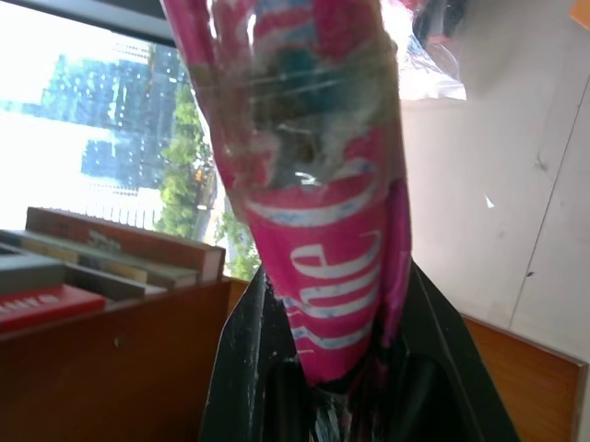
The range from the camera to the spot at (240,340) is 63 mm.
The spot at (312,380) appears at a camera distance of 62 mm.
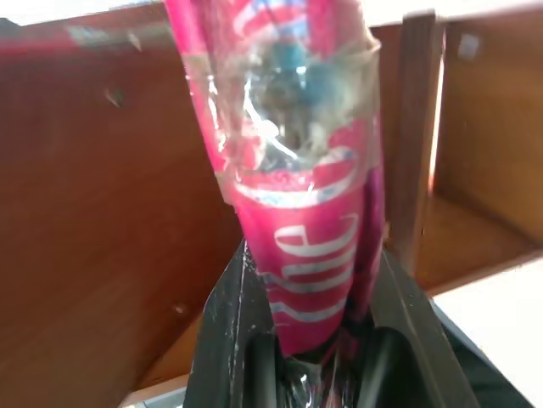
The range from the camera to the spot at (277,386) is 62 mm.
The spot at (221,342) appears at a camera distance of 60 mm.
